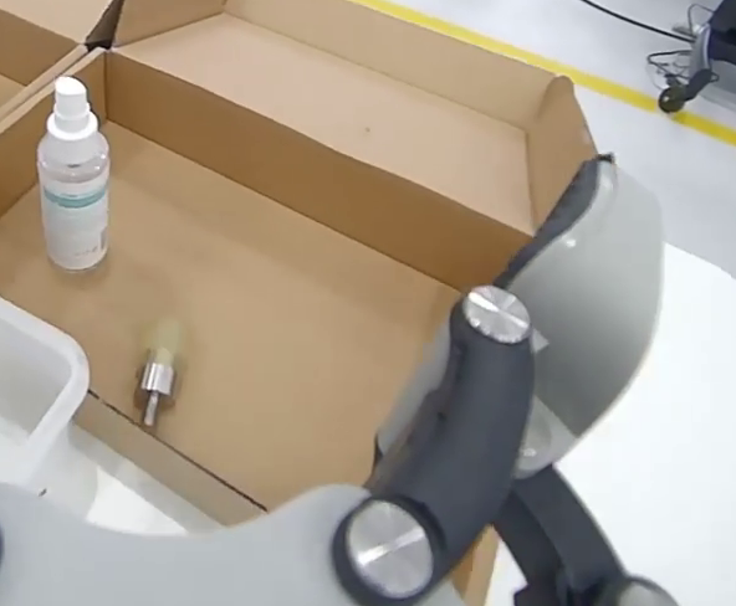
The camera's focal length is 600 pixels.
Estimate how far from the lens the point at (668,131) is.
183.9cm
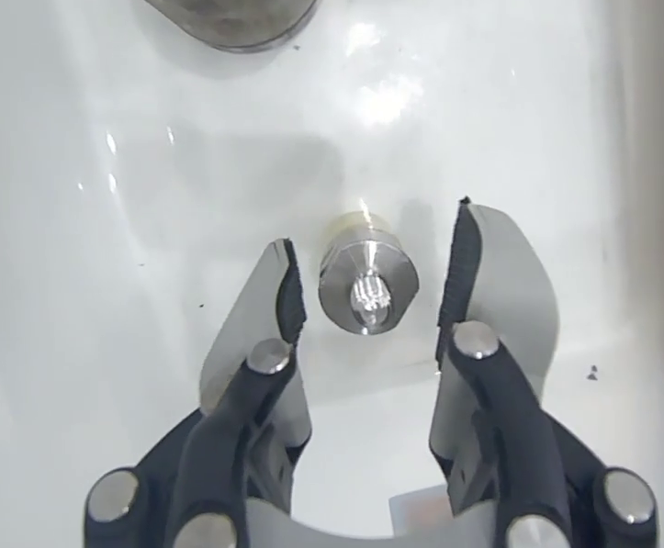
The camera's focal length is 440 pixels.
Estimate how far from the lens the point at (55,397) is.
16.7cm
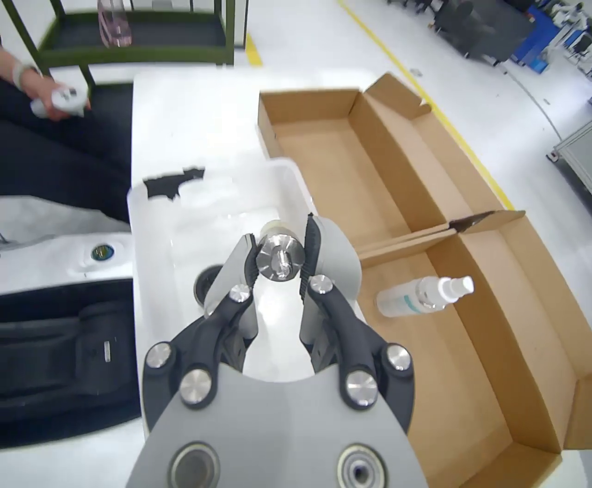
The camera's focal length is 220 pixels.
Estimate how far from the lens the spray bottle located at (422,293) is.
23.6cm
